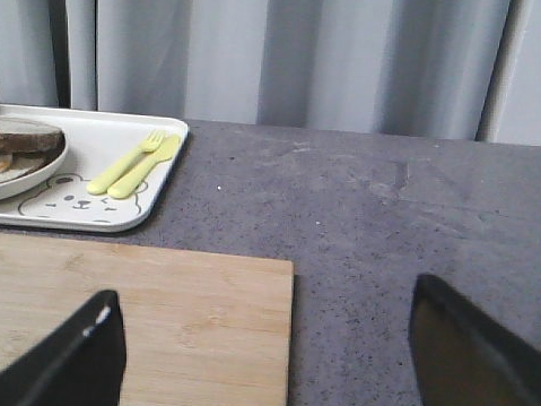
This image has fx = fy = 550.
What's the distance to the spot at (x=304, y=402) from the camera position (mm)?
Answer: 357 millimetres
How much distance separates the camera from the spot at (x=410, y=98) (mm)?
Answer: 767 millimetres
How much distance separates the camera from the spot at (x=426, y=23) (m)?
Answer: 0.716 metres
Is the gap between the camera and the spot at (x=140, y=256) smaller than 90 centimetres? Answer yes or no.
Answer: Yes
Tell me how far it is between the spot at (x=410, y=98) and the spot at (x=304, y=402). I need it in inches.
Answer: 20.4 inches
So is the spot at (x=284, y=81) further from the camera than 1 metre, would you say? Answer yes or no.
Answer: No
